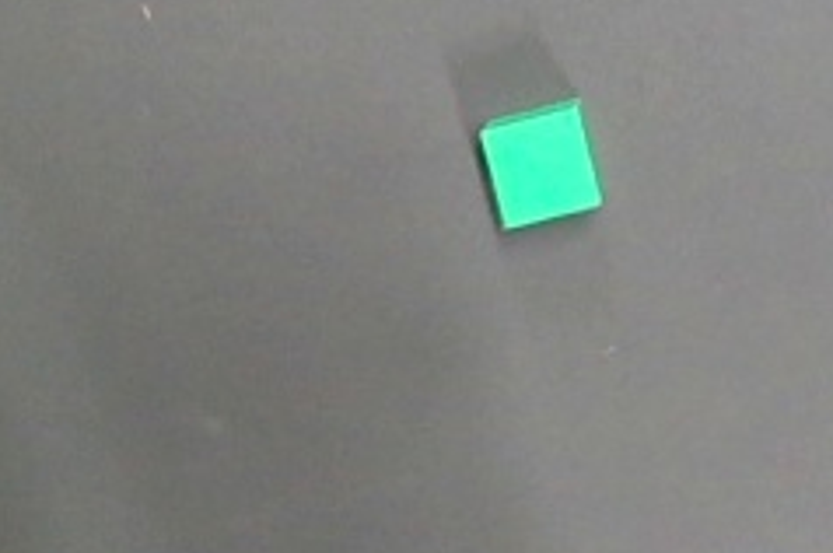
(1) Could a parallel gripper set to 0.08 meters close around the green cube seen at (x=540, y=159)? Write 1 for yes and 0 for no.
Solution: 1
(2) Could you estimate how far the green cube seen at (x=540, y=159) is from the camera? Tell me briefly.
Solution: 0.472 meters or so.
